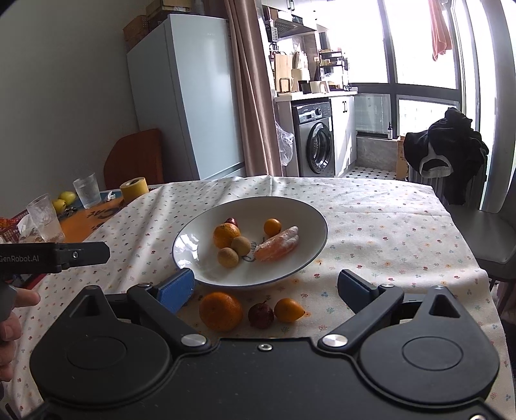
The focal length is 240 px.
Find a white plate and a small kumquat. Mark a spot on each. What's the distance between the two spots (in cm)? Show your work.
White plate: pixel (306, 216), depth ≈ 34.3 cm
Small kumquat: pixel (272, 227), depth ≈ 34.6 cm
Offset across the image ≈ 5.1 cm
Depth offset = 34.6 - 34.3 = 0.3 cm
Straight-line distance = sqrt(offset across the image^2 + depth offset^2) = sqrt(5.1^2 + 0.3^2) = 5.1 cm
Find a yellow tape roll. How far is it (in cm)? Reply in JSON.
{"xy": [134, 188], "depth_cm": 57.8}
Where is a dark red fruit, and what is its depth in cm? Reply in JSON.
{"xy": [261, 315], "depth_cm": 21.5}
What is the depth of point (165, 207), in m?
0.502
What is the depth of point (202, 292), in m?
0.271
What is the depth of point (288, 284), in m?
0.270
